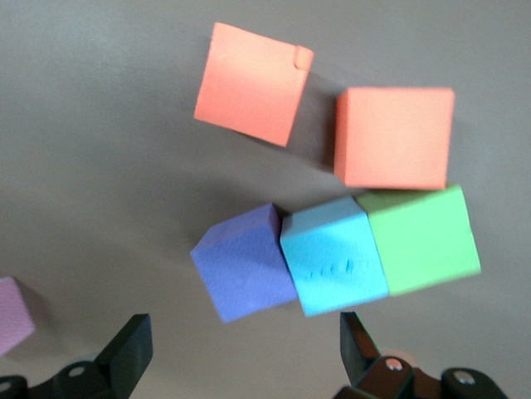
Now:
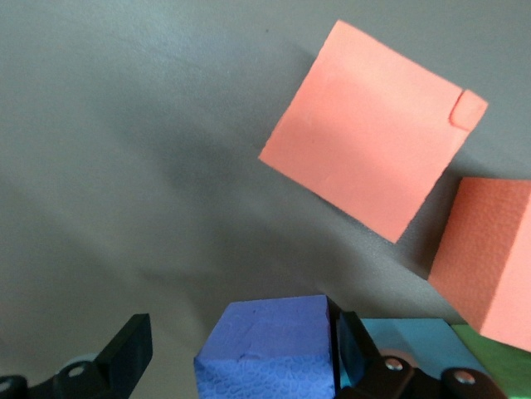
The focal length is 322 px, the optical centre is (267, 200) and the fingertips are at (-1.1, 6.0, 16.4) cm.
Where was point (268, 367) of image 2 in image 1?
[234, 242]
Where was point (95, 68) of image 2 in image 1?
[68, 88]
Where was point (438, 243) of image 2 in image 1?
[333, 146]
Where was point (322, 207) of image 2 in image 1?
[248, 142]
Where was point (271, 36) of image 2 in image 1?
[187, 35]
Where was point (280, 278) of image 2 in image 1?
[239, 201]
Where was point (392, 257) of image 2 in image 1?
[307, 164]
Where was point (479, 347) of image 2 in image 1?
[366, 201]
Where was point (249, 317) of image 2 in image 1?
[223, 227]
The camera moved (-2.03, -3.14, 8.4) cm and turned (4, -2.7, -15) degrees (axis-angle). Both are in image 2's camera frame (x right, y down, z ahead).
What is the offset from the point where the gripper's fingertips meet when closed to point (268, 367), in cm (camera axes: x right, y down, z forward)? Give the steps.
In image 1: (234, 242)
Lens distortion: small
Corrected for the turn = (234, 242) rotated by (-4, 2.7, 15) degrees = (236, 257)
Parallax in y = 257 - 367 = -110 px
Pixels from centre = 257 - 200 = 57 px
Depth = (focal length * move down - pixels from centre * move ahead) / parallax = (322 * (-3.14) - 57 * 8.4) / (-110) = (-1011.08 - 478.8) / (-110) = -1489.88 / (-110) = 13.5 cm
Right of the camera = (x - centre x) * depth / focal length = (268 - 267) * 13.5 / 322 = 0.0 cm
Down from the camera = (y - centre y) * depth / focal length = (367 - 200) * 13.5 / 322 = 7.0 cm
Offset = (right, down, depth) - fingertips = (0.0, 7.0, 13.5) - (-1.1, 6.0, 16.4) = (1.1, 1.0, -2.9) cm
Between the fingers? maybe
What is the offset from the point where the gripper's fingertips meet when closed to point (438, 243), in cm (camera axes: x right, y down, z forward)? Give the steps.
In image 1: (333, 146)
Lens distortion: small
Corrected for the turn = (333, 146) rotated by (-4, 2.7, 15) degrees = (357, 189)
Parallax in x = 357 - 438 = -81 px
Pixels from centre = 357 - 267 = 90 px
Depth = (focal length * move right - pixels from centre * move ahead) / parallax = (322 * (-2.03) - 90 * 8.4) / (-81) = (-653.66 - 756) / (-81) = -1409.66 / (-81) = 17.4 cm
Right of the camera = (x - centre x) * depth / focal length = (438 - 267) * 17.4 / 322 = 9.2 cm
Down from the camera = (y - centre y) * depth / focal length = (243 - 200) * 17.4 / 322 = 2.3 cm
Offset = (right, down, depth) - fingertips = (9.2, 2.3, 17.4) - (-1.1, 6.0, 16.4) = (10.3, -3.7, 1.0) cm
Between the fingers? no
